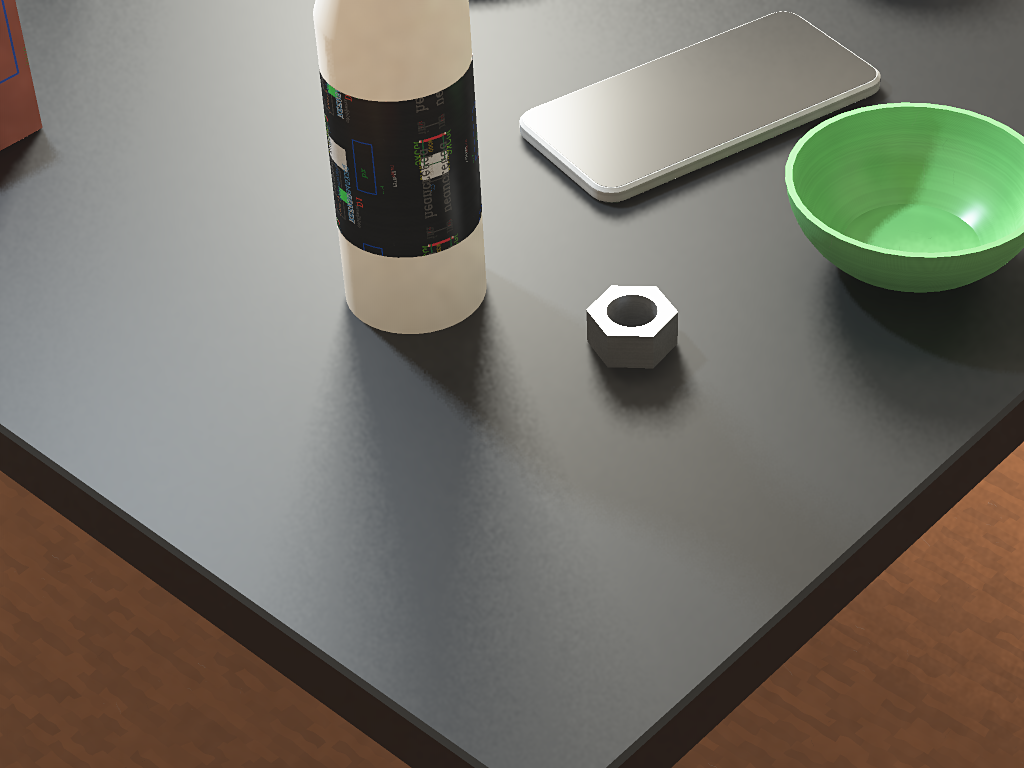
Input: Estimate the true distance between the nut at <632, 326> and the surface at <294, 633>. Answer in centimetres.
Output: approximately 21.0 centimeters
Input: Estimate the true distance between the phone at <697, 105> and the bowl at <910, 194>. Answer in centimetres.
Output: approximately 11.4 centimeters
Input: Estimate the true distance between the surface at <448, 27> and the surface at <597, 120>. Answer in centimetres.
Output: approximately 19.2 centimeters
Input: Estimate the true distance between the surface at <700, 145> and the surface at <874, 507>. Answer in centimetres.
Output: approximately 23.3 centimeters
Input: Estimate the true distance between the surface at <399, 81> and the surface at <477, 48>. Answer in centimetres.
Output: approximately 25.0 centimeters
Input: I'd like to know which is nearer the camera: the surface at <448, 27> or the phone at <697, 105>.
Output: the surface at <448, 27>
